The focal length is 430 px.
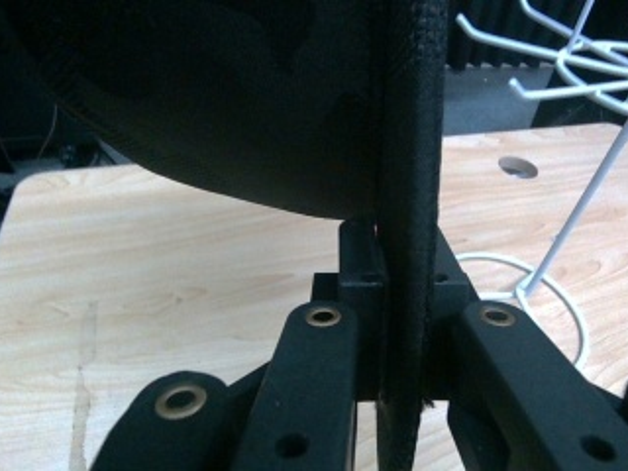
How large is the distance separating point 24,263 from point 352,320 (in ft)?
1.228

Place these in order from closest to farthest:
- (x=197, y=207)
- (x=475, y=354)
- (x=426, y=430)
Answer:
(x=475, y=354), (x=426, y=430), (x=197, y=207)

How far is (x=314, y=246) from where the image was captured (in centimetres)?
38.8

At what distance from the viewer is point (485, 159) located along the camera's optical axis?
0.517m

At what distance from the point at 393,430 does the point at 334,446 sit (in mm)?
40

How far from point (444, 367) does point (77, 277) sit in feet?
1.123

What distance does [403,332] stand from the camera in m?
0.078

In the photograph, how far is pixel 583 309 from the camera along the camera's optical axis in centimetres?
34.9

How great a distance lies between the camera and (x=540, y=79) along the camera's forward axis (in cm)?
244.3

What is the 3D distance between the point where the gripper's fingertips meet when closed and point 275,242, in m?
0.281

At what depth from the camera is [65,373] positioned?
290mm

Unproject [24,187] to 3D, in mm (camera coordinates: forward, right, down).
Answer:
(432, -280, -47)

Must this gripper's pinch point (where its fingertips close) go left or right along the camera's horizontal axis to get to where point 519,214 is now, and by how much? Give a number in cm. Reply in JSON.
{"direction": "right", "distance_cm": 20.2}

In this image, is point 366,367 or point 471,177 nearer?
point 366,367

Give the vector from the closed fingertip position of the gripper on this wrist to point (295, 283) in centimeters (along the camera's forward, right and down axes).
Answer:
(24.2, -3.3, 3.2)

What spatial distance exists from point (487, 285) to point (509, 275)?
2.8 centimetres

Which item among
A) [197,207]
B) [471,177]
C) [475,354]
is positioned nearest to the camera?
[475,354]

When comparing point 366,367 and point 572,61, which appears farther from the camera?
point 572,61

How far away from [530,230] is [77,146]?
4.729ft

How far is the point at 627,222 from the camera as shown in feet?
1.446

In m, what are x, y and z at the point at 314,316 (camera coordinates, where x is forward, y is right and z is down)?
(0.076, 0.000, 0.014)

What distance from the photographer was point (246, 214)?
416mm

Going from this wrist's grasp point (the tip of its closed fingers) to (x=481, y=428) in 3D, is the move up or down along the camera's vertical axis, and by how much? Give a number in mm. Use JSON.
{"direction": "down", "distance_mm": 25}

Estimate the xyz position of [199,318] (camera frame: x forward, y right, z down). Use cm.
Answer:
(32.5, -8.5, 6.2)

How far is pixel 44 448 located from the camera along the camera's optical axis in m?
0.256

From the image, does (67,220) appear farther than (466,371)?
Yes

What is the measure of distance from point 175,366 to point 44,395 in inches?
3.09
